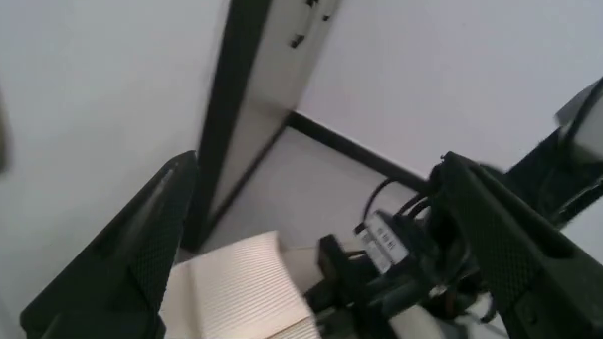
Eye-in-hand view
Prompt: Range to the surface at (x=318, y=135)?
Response: The depth is 1.36 metres.

Prompt: Of the surface at (x=462, y=32) and the surface at (x=405, y=142), which one is farther from the camera?
Response: The surface at (x=405, y=142) lies farther out.

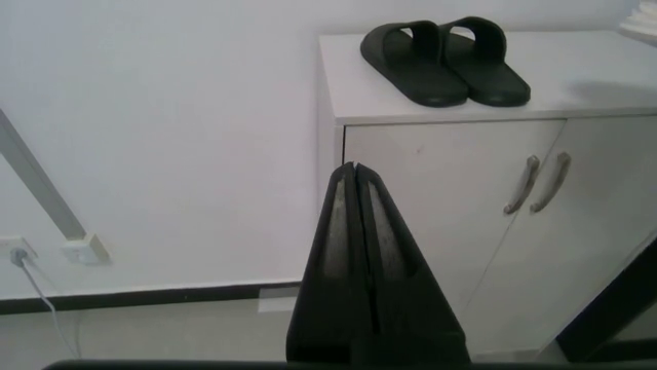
Prompt: Range to the surface at (x=266, y=24)?
Response: The depth is 0.49 metres.

Prompt: Of the surface at (x=478, y=208) and the surface at (x=244, y=246), which one is farther from the camera?
Response: The surface at (x=244, y=246) lies farther out.

